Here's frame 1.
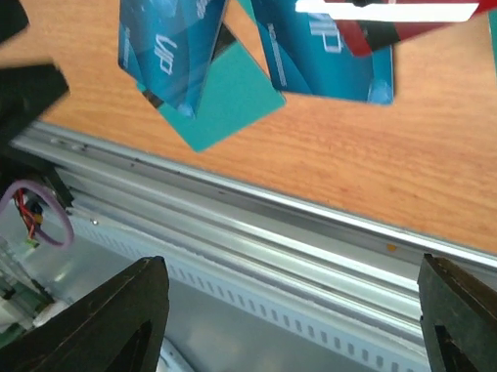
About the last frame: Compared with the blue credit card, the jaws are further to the right in the image.
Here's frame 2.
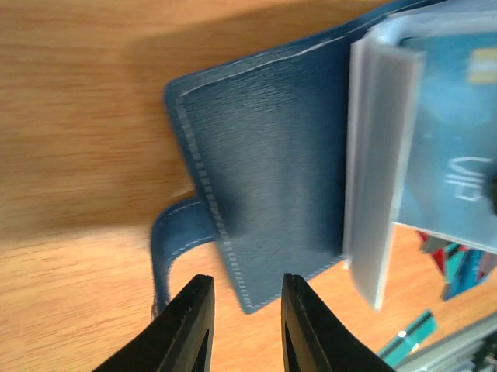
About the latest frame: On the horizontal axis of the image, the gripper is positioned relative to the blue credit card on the left.
